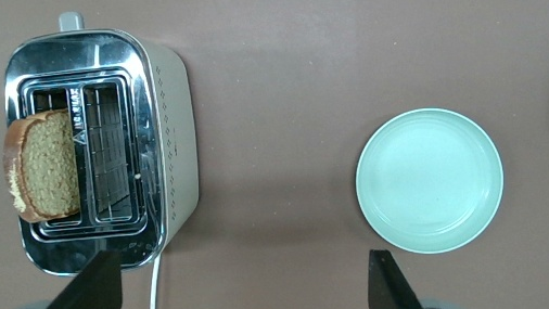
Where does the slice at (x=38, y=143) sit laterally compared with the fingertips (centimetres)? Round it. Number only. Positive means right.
-21
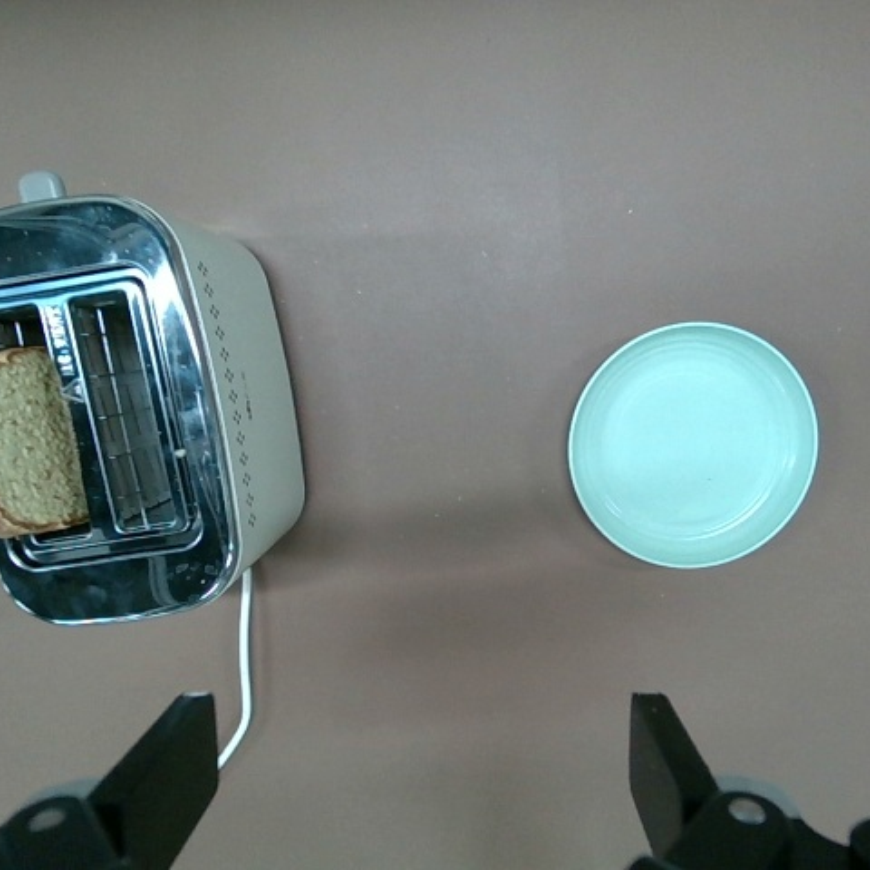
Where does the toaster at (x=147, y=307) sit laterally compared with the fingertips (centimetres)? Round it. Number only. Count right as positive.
-17
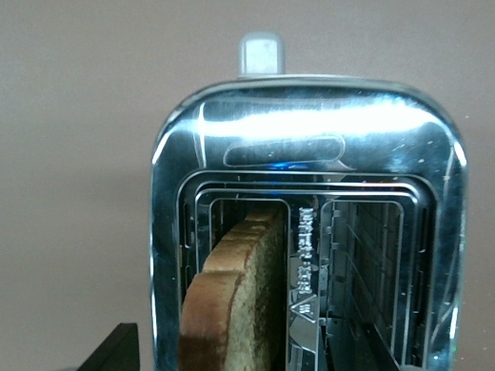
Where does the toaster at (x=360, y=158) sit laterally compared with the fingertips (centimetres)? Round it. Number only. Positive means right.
+5
